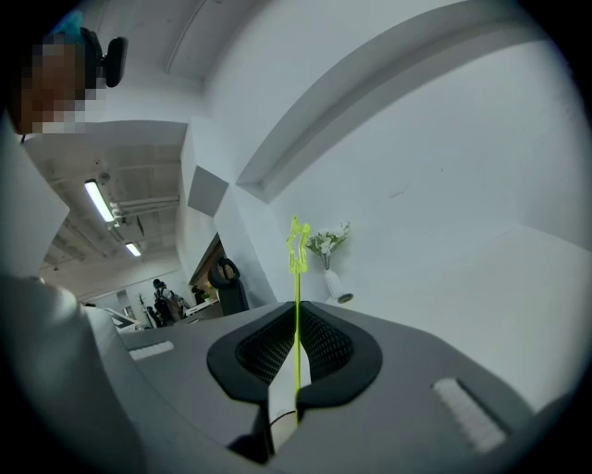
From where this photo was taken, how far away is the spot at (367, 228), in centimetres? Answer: 47.4 centimetres
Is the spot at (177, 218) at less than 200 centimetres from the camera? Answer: no
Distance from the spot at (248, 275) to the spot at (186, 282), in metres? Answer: 5.933 metres
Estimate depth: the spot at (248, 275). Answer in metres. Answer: 0.725 metres
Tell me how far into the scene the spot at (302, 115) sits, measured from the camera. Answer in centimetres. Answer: 43.5 centimetres
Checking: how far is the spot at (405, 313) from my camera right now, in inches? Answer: 14.5 inches
